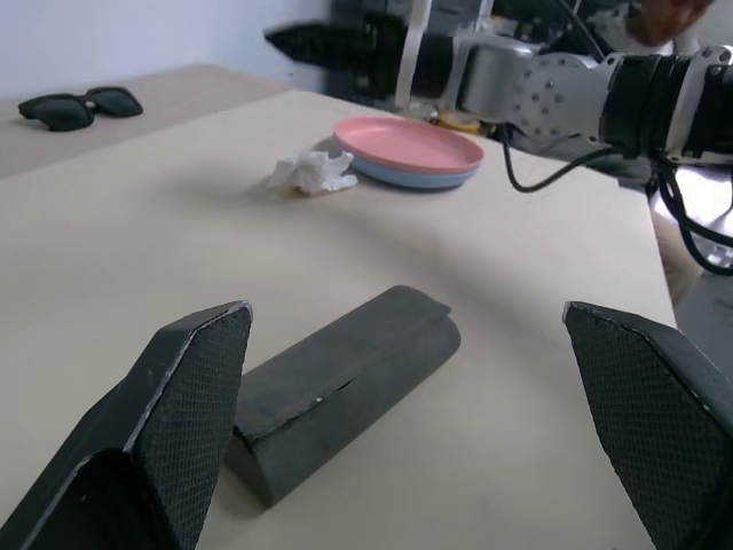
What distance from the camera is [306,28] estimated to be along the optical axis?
328 mm

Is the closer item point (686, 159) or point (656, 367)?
point (656, 367)

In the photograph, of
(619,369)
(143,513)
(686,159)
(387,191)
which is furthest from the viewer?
(387,191)

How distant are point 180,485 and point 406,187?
493 mm

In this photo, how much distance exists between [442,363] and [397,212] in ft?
0.741

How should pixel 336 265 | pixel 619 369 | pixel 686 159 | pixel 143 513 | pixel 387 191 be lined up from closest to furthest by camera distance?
pixel 143 513 < pixel 619 369 < pixel 686 159 < pixel 336 265 < pixel 387 191

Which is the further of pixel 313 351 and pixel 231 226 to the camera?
pixel 231 226

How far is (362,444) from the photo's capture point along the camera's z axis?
0.244 m

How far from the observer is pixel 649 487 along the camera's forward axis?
71 mm

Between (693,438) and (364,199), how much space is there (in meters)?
0.442

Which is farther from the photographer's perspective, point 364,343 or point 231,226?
point 231,226

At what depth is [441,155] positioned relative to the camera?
0.635 m

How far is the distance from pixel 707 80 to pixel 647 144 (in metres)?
0.044

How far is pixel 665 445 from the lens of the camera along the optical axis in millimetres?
67

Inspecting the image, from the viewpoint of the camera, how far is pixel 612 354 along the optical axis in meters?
0.083

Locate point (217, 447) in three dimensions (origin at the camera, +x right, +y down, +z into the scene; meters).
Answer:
(-0.027, 0.031, 0.080)

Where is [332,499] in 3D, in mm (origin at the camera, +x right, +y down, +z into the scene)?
(-18, 107, 215)

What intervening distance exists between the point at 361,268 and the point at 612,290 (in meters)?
0.228

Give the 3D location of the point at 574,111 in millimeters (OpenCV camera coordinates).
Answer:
(139, -112, 304)

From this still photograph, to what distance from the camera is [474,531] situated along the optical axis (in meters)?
0.211

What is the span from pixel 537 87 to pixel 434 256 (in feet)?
0.528

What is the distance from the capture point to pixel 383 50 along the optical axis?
12.91 inches

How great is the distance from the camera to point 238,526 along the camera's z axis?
0.199 meters
